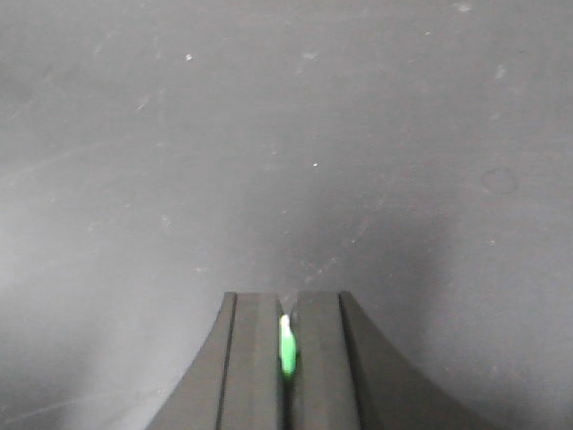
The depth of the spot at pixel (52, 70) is 292mm.
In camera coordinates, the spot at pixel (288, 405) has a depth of 88mm.
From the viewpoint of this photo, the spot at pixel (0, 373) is 231mm away.
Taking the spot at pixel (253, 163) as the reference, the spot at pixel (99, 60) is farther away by 56mm.
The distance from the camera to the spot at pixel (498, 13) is 214mm.
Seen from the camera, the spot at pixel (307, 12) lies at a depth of 247mm.
